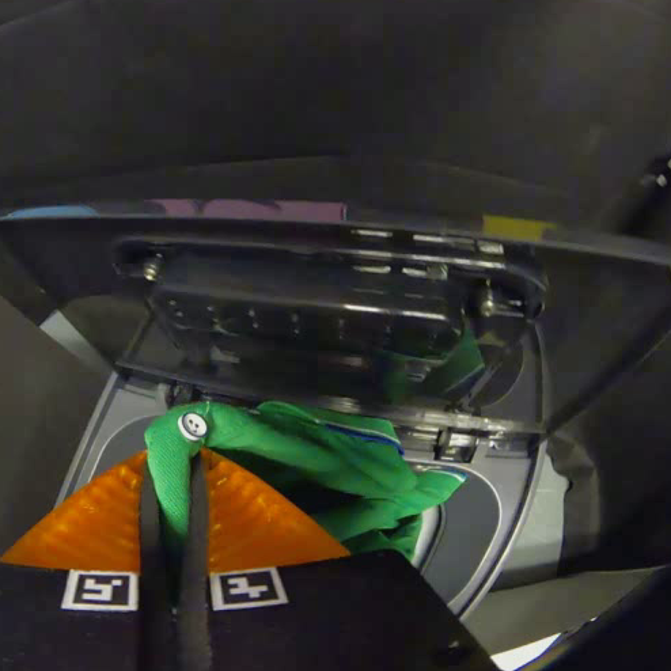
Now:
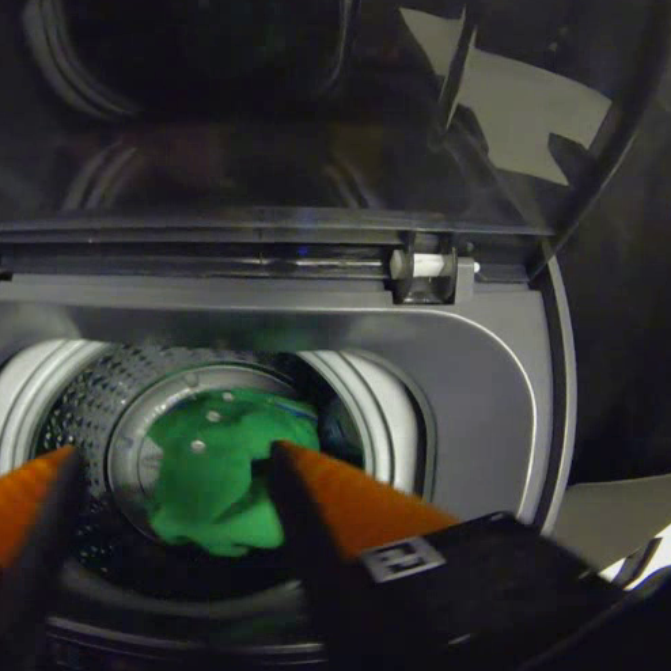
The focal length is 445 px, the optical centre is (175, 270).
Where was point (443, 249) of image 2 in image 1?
[472, 433]
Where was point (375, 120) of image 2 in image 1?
[454, 388]
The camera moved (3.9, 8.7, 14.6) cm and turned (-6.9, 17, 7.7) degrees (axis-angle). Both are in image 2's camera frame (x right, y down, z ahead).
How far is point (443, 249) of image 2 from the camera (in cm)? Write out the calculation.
Same point in image 1: (472, 433)
Lens distortion: too large to triangulate
Depth by eye ≈ 17.2 cm
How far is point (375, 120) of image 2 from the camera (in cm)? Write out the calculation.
Same point in image 1: (454, 388)
Lens distortion: too large to triangulate
Depth by eye ≈ 12.3 cm
